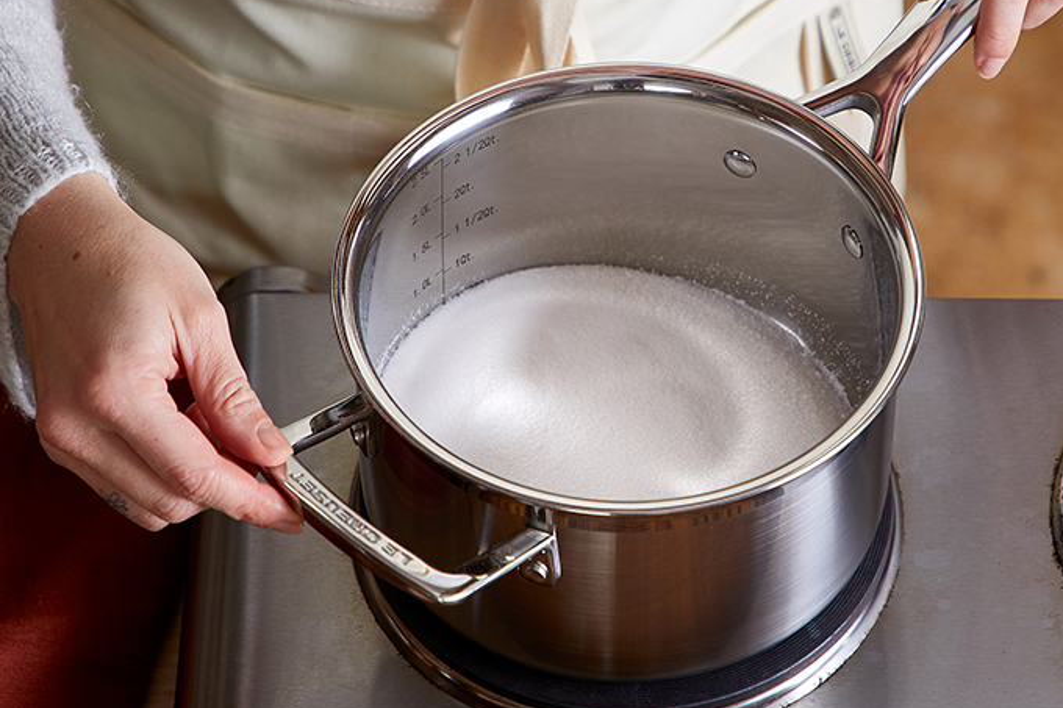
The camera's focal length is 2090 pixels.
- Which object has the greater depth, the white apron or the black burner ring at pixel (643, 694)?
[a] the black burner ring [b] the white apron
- b
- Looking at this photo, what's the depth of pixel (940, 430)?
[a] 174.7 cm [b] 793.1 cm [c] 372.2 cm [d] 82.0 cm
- d
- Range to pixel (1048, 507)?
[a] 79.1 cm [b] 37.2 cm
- a
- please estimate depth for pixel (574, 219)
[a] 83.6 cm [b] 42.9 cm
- a
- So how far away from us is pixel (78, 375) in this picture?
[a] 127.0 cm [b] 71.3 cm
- b
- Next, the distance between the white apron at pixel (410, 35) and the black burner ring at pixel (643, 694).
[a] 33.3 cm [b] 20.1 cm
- a
